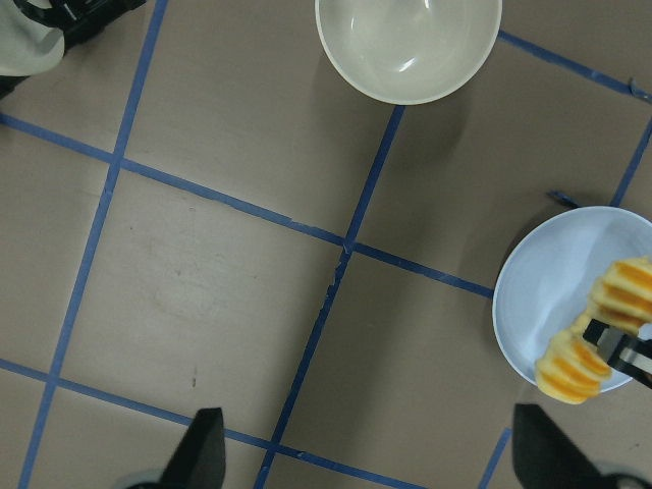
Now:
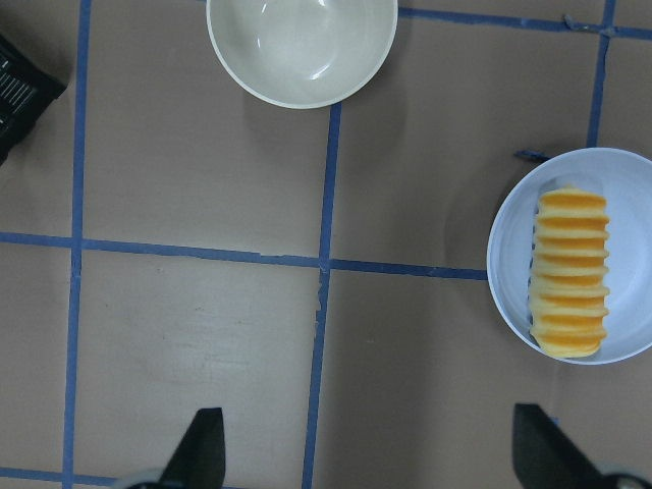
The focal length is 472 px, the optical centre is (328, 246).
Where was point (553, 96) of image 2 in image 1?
[597, 150]
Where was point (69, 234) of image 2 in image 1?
[111, 150]
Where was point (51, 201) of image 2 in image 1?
[101, 112]
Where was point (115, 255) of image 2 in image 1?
[152, 182]
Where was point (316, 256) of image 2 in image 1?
[343, 235]
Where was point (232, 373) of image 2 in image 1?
[235, 322]
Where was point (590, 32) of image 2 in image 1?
[647, 102]
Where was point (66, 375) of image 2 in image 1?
[74, 284]
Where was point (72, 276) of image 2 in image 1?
[104, 191]
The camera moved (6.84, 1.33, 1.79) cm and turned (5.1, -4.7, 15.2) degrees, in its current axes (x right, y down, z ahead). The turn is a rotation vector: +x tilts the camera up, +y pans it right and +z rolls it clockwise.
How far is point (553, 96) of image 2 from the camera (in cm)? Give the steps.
In image 1: (597, 150)
Lens distortion: small
With the camera's turn undone = (597, 150) rotated by (-5.1, 4.7, -15.2) degrees = (613, 115)
Shift in x = 613 - 553 = 60 px
Pixels from centre = 613 - 328 = 285 px
Depth = (focal length · move right - pixels from centre · move ahead) / shift = (472 · 6.84 - 285 · 1.79) / 60 = (3228.48 - 510.15) / 60 = 2718.33 / 60 = 45.3 cm
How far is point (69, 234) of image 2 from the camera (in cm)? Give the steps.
In image 1: (111, 150)
Lens distortion: small
With the camera's turn undone = (111, 150) rotated by (-5.1, 4.7, -15.2) degrees = (146, 248)
Shift in x = 146 - 69 = 77 px
Pixels from centre = 146 - 328 = -182 px
Depth = (focal length · move right - pixels from centre · move ahead) / shift = (472 · 6.84 - (-182) · 1.79) / 77 = (3228.48 - (-325.78)) / 77 = 3554.26 / 77 = 46.2 cm
